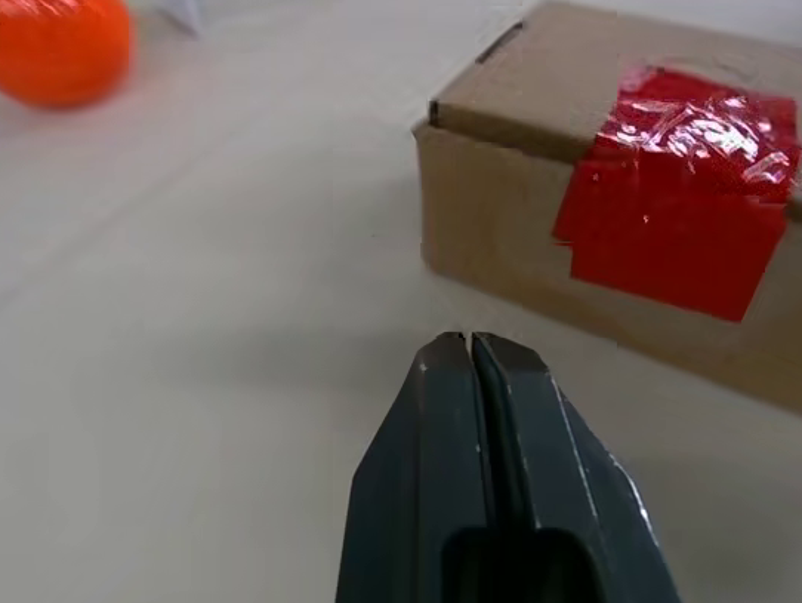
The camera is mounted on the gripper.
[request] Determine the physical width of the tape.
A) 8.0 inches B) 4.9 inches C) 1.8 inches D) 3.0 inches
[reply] C
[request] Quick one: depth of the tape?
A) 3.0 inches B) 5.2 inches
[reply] B
